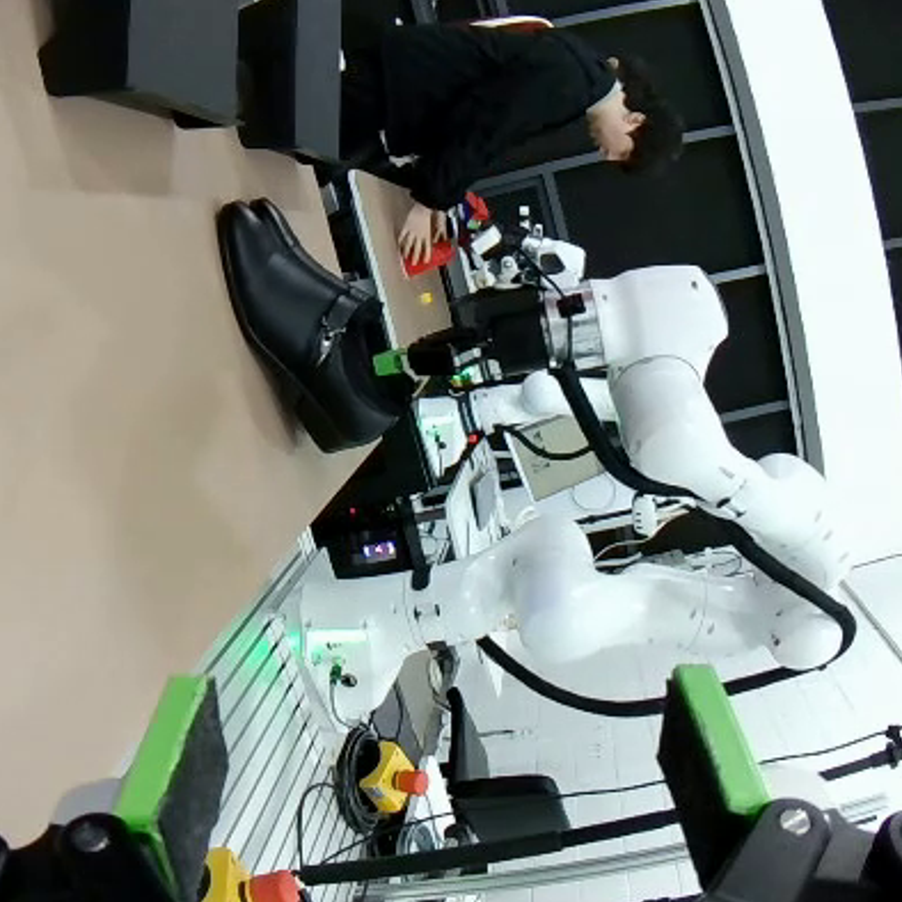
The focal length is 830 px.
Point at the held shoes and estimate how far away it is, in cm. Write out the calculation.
Pixel: (294, 312)
Opposite edges: (240, 200), (382, 433)
Apparent span = √((382 - 240)² + (433 - 200)²) = 273 px
True span ≈ 26.5 cm
Depth = focal length × true span / apparent span = 830 × 26.5 / 273 = 80.6 cm
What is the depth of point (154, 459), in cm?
54.7
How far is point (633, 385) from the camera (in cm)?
77.4
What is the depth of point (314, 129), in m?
0.927
